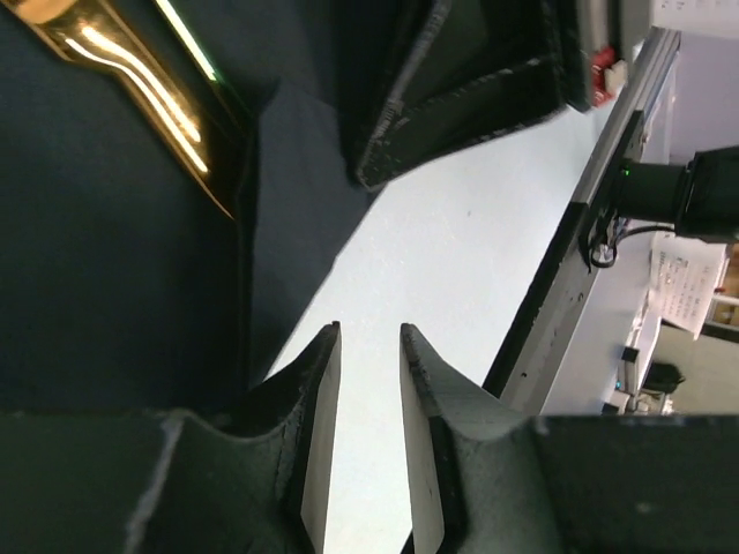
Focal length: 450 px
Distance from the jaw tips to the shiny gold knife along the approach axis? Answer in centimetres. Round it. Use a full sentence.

The axial distance from the jaws to the shiny gold knife is 3 centimeters.

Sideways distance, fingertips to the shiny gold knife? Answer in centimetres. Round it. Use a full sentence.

The side-to-side move that centers the gripper on the shiny gold knife is 6 centimeters left.

